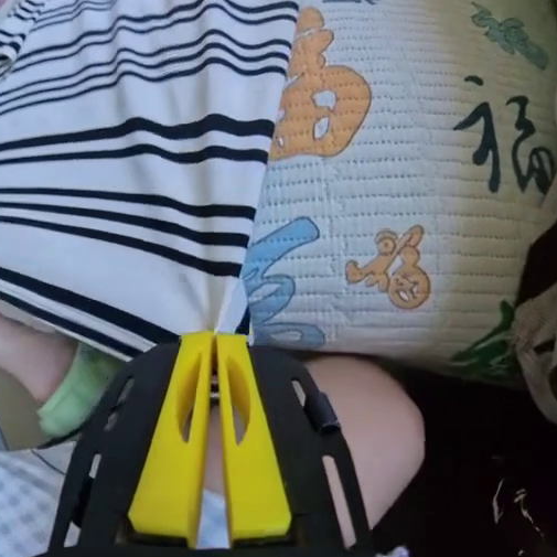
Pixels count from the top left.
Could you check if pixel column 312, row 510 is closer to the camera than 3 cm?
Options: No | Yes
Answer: No
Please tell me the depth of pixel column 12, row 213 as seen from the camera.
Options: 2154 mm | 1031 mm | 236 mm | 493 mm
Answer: 236 mm
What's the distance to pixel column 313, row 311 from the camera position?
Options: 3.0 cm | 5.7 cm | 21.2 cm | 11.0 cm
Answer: 21.2 cm
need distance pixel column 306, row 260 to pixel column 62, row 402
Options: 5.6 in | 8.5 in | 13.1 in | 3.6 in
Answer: 13.1 in
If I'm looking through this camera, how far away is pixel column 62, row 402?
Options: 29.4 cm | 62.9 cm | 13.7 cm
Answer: 29.4 cm
